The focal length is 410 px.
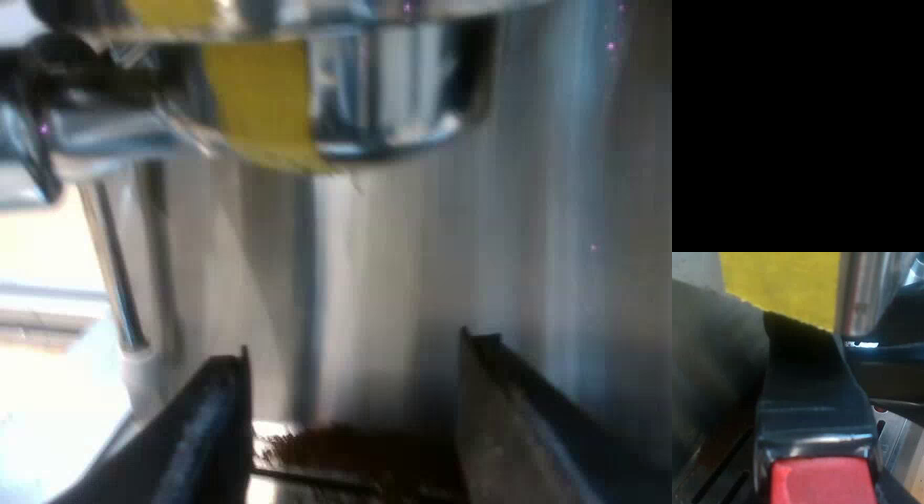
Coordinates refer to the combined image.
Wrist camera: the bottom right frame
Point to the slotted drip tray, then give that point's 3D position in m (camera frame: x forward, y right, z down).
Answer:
(709,491), at (0.242, -0.053, 0.068)

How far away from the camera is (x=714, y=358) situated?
0.248 metres

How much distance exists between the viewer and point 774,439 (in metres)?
0.080

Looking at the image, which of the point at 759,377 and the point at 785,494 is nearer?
the point at 785,494

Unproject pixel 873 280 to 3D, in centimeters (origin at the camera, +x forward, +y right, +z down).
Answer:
(7.5, 1.4, -1.8)

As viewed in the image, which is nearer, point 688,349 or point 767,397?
point 767,397

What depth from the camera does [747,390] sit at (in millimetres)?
305

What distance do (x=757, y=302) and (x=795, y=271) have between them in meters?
0.012

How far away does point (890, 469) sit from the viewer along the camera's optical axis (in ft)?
0.857

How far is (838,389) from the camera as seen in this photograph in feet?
0.299

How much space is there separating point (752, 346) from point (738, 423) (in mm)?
55

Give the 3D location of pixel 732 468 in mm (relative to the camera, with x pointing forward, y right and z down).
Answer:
(255, -41, 57)

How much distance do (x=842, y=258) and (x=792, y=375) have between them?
0.106 ft

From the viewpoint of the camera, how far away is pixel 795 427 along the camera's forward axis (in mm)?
82

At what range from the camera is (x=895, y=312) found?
0.748 feet

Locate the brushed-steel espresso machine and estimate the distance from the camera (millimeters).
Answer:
(682, 363), 219 millimeters

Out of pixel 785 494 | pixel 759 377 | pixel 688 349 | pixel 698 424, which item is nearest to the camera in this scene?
pixel 785 494

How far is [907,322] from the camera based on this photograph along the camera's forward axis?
9.01 inches
